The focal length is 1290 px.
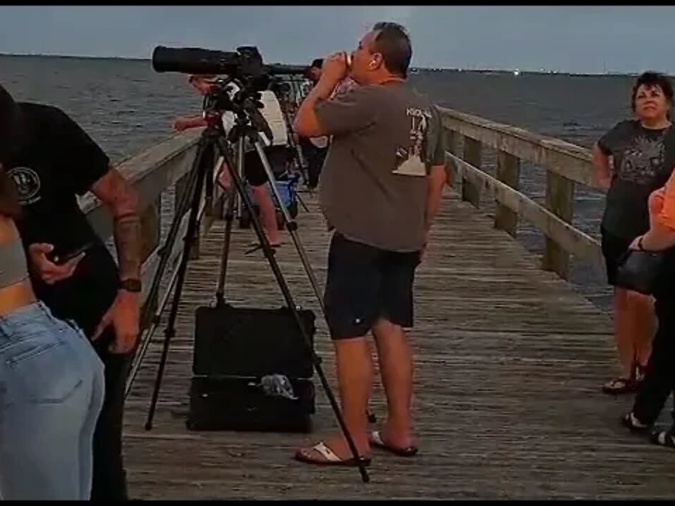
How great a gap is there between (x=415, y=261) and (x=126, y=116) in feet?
150

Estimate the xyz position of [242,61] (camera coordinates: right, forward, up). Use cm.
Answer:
(-29, 396, 59)

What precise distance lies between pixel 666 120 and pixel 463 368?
136cm

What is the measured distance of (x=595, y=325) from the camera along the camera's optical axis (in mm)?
6517

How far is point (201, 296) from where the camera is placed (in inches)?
272

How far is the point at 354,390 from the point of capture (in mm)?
4177

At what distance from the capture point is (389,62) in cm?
398

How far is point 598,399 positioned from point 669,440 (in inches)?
25.4

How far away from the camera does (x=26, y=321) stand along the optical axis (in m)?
2.50

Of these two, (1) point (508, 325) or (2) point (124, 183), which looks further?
(1) point (508, 325)

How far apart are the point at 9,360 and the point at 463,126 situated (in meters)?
9.13

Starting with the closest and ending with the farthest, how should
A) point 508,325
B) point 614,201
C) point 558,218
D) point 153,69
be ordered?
point 153,69 < point 614,201 < point 508,325 < point 558,218

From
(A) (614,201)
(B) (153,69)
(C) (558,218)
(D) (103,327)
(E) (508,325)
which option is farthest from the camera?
(C) (558,218)

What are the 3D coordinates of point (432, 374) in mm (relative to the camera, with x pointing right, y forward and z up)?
(402, 5451, -512)

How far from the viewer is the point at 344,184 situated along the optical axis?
4.04 meters

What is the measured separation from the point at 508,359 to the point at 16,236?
11.6ft

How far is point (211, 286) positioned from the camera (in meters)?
7.19

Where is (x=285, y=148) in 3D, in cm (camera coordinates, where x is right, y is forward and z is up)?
(-35, 868, 70)

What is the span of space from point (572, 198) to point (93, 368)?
548cm

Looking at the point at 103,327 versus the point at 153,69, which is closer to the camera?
the point at 103,327

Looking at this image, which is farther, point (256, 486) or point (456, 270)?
point (456, 270)

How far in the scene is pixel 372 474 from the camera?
4060mm

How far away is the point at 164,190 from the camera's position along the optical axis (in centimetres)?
599
